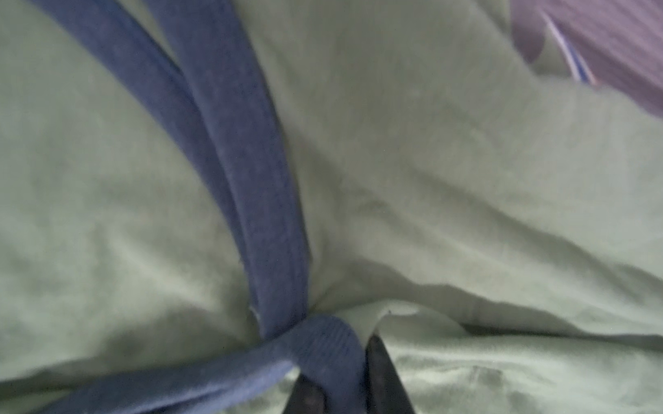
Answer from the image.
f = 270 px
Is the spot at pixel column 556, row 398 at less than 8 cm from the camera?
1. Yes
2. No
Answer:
2.
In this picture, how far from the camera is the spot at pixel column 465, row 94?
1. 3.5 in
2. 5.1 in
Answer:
1.
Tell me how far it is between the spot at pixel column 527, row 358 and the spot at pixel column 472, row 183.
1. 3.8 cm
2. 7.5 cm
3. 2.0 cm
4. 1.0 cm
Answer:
2.
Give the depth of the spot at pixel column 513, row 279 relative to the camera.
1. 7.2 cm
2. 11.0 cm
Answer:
2.
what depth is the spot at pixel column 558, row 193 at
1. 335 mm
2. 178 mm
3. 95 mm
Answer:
3.
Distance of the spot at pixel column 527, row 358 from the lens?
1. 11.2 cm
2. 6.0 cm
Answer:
1.
